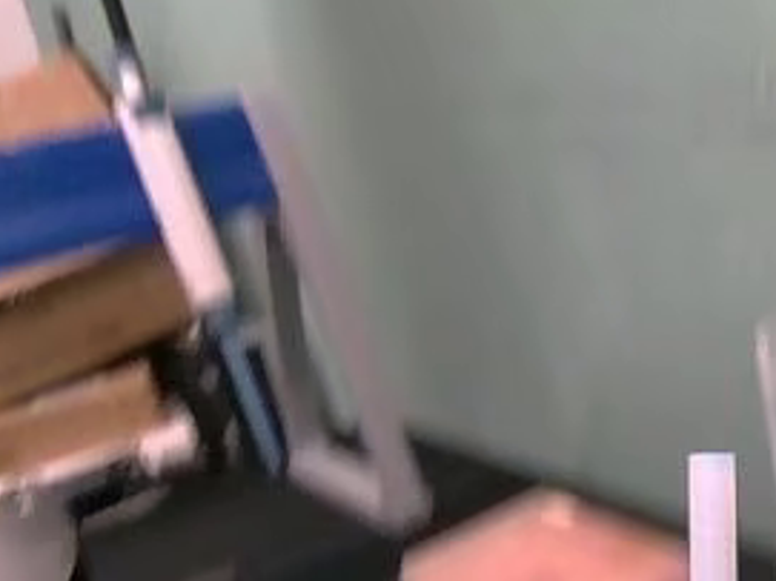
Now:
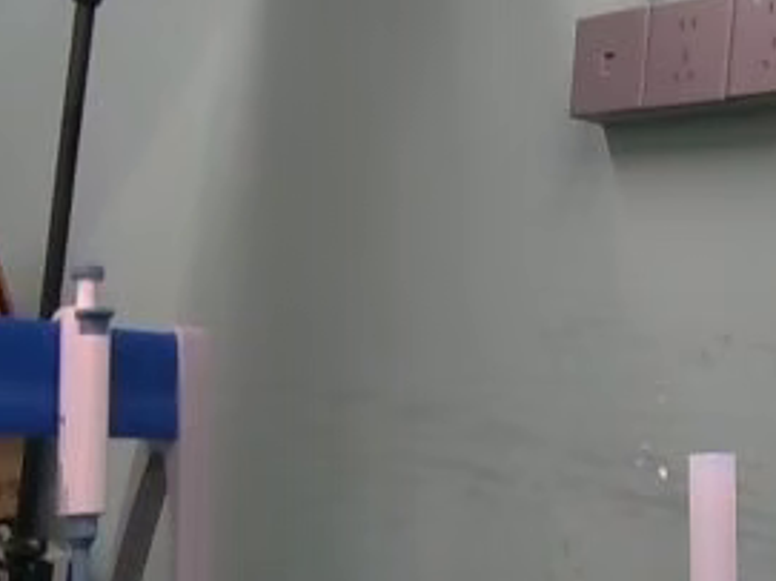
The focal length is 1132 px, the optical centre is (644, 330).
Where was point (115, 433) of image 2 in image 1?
[220, 214]
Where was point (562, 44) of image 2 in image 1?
out of view
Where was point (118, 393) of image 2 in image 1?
[206, 176]
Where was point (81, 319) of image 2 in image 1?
[138, 116]
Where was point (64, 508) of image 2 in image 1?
[195, 299]
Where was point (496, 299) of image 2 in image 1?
out of view
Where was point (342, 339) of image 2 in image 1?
[431, 51]
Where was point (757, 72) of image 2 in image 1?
out of view
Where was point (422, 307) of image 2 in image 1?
out of view
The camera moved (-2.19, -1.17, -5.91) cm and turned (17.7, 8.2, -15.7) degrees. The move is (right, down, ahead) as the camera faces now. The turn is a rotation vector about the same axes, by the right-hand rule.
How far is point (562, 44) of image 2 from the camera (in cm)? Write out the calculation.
In image 1: out of view, so can't triangulate
Depth by eye ≈ 104.3 cm
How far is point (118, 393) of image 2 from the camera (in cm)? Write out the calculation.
In image 1: (206, 176)
Lens distortion: small
Without the rotation = (206, 176) rotated by (-17.7, -8.2, 15.7) degrees = (29, 383)
Parallax in x = 29 - 118 = -89 px
Pixels from centre = 29 - 644 = -615 px
Depth = (focal length * move right - pixels from centre * move ahead) / parallax = (1132 * (-2.19) - (-615) * (-5.91)) / (-89) = (-2479.08 - 3634.65) / (-89) = -6113.73 / (-89) = 68.7 cm
